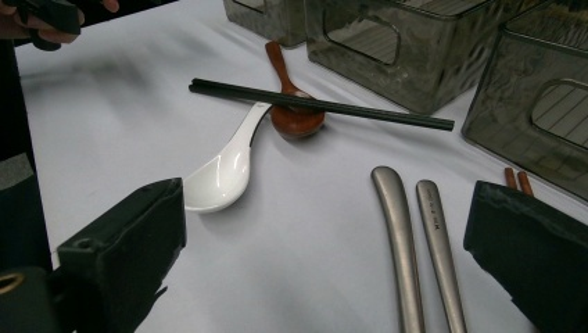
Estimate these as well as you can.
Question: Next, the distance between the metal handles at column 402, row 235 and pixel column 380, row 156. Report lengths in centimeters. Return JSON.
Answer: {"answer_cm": 6.5}

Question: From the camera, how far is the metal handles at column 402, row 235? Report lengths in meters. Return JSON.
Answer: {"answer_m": 0.164}

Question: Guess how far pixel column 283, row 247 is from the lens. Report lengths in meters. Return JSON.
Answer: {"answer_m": 0.171}

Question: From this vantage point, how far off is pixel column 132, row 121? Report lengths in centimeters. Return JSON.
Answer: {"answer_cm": 27.5}

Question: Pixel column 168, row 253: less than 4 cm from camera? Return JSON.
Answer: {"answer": false}

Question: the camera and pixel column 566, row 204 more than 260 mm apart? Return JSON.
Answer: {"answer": false}

